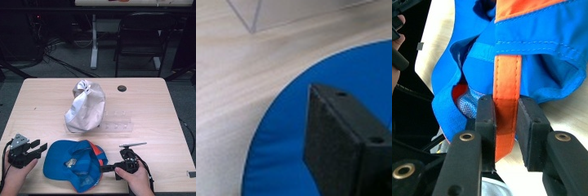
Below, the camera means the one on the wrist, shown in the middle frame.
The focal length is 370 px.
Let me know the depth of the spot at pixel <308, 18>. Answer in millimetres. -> About 250 mm from the camera.
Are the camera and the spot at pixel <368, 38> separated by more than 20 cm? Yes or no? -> yes
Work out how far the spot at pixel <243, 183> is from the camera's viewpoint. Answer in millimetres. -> I'd say 150 mm.
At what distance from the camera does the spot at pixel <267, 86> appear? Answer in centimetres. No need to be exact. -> Somewhere near 21 cm.
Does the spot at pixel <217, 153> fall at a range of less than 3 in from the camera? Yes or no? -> no
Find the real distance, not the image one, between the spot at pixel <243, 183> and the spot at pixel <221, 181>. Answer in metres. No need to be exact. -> Somewhere around 0.02 m.
